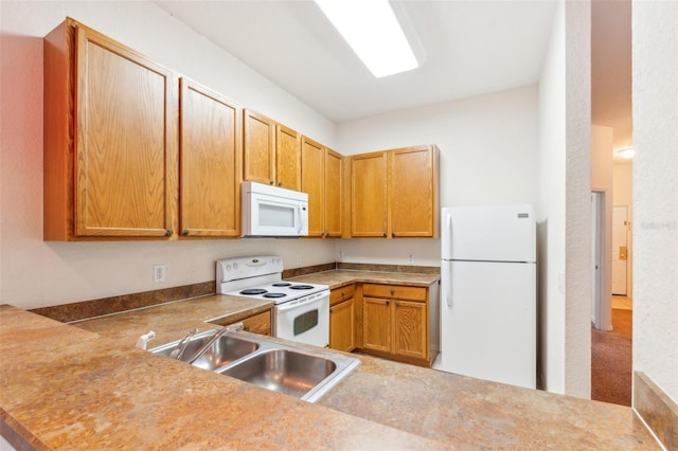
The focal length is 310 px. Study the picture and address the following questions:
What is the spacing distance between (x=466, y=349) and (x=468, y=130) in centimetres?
227

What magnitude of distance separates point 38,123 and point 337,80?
2.31 metres

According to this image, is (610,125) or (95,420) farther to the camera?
(610,125)

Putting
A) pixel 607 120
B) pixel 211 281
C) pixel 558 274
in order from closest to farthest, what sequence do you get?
1. pixel 558 274
2. pixel 211 281
3. pixel 607 120

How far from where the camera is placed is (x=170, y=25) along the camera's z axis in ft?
7.00

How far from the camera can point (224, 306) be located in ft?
6.51

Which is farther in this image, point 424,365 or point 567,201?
point 424,365

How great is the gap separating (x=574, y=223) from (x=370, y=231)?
7.07 feet

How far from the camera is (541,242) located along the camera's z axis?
8.72ft

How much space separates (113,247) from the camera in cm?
180

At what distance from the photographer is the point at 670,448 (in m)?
0.54

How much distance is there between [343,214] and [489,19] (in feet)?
7.44

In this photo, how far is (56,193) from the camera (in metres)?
1.43

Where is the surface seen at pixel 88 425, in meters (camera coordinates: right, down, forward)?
(-0.44, 0.35, 0.54)

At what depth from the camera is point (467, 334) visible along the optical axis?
2.72 metres

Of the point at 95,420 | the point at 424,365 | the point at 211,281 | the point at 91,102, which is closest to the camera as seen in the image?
the point at 95,420

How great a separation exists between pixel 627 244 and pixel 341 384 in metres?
7.95

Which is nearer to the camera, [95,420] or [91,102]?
[95,420]

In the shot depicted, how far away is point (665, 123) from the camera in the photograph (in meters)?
0.59

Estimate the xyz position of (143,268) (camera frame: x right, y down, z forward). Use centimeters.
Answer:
(-123, 27, 195)

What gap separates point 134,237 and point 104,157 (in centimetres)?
41

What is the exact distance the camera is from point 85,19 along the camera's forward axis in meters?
1.67

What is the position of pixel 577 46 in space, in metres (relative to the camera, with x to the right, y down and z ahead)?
(1.26, -0.95, 1.63)
